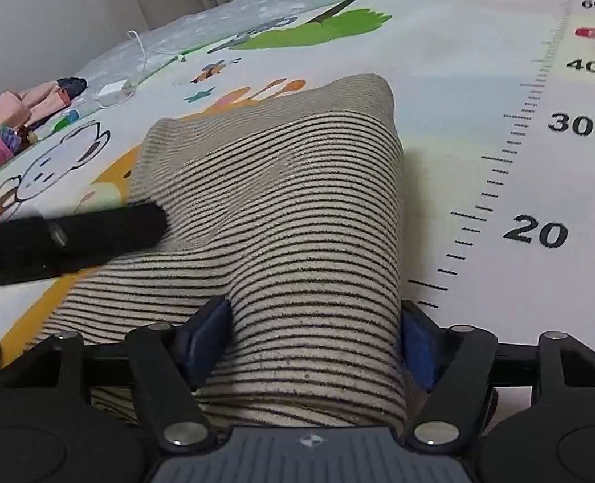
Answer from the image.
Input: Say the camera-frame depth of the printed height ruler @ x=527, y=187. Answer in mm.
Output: 200 mm
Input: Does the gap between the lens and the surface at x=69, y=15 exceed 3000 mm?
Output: no
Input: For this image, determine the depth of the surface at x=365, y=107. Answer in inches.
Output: 7 in
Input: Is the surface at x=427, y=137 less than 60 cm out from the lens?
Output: yes
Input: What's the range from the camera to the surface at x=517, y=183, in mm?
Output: 204 mm
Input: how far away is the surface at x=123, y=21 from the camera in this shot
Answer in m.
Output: 1.74 m
